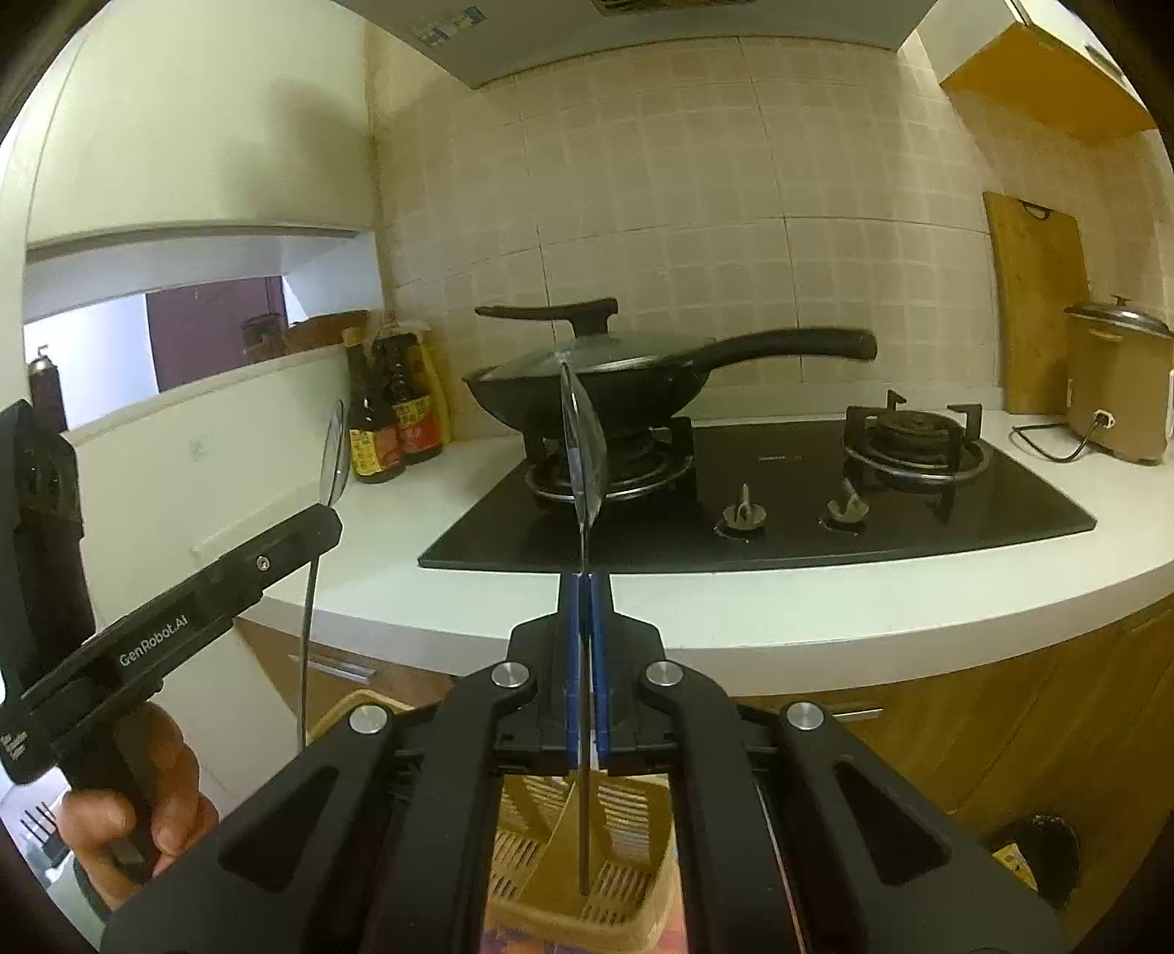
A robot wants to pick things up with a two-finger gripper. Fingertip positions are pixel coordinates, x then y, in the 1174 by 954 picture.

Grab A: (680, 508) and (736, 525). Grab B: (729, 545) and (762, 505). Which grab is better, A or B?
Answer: B

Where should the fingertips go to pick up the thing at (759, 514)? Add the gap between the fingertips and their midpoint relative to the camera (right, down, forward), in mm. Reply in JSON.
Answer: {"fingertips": [[713, 520], [776, 528]], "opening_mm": 60, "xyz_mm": [143, 43, 388]}

